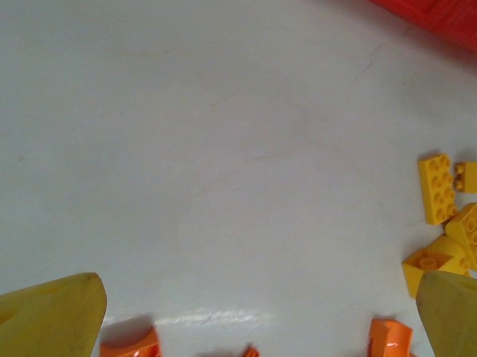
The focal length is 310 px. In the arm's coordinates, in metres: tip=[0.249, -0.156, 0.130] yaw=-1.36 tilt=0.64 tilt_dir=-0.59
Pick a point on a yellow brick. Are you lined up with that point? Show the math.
Yellow brick: pixel (435, 176)
Spot straight below the gripper: (173, 225)
Error right in the picture ≈ 0.240 m
Error up in the picture ≈ 0.023 m
Picture right, in the arm's axes = (cos(yaw), sin(yaw)) = (cos(-1.36), sin(-1.36)) = (0.209, -0.978)
Picture up, in the arm's axes = (-sin(yaw), cos(yaw)) = (0.978, 0.209)
Move = error right × picture right + error up × picture up = 0.240 × (0.209, -0.978) + 0.023 × (0.978, 0.209) = (0.073, -0.230) m
Target = tip + move = (0.249, -0.156) + (0.073, -0.230) = (0.322, -0.386) m
Length of the move = √(0.073² + (-0.230)²) = 0.241 m
Lined up (within 0.02 m)? 0.241 ≥ 0.02, so no
